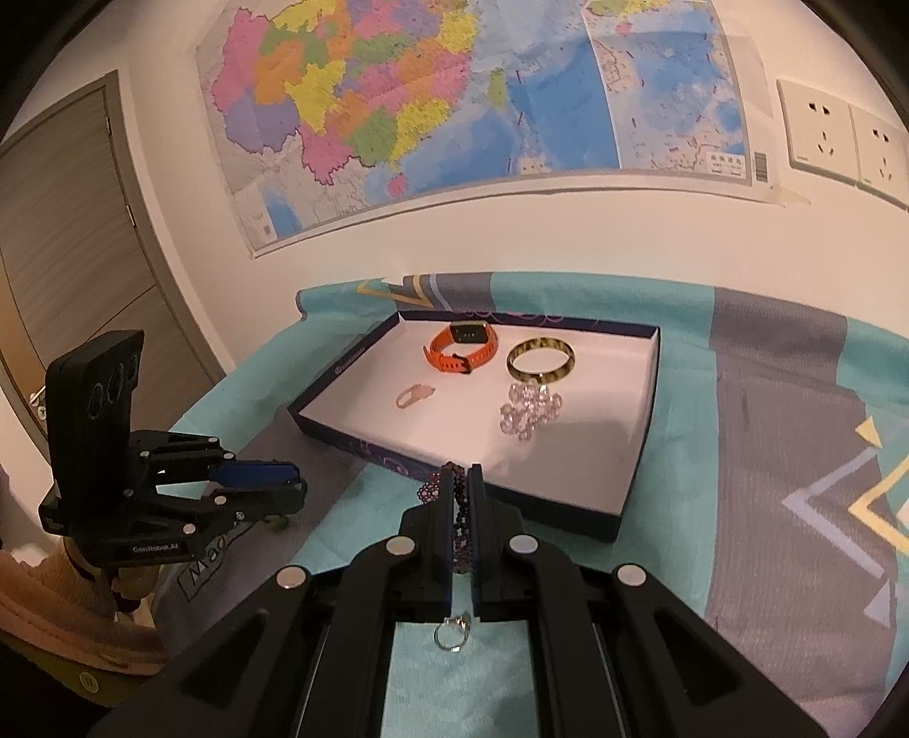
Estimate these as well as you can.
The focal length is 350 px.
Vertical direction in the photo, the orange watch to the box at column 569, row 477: down.
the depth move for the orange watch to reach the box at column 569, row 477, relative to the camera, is closer
